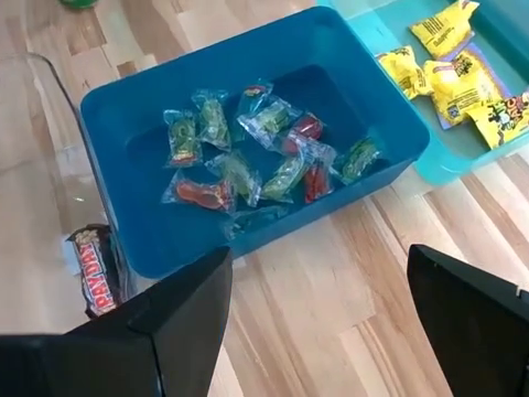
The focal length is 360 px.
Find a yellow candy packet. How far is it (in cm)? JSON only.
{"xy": [398, 61], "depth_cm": 38.4}
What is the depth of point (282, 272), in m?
0.317
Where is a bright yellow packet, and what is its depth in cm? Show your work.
Pixel: (466, 92)
Endpoints: (432, 96), (490, 76)
Span in pixels = √((490 - 432)² + (96 - 76)²) = 61 px
Real span ≈ 6.3 cm
Depth = focal length × real span / span in pixels = 360 × 6.3 / 61 = 37.2 cm
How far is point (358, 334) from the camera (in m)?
0.297
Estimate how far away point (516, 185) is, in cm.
34.8
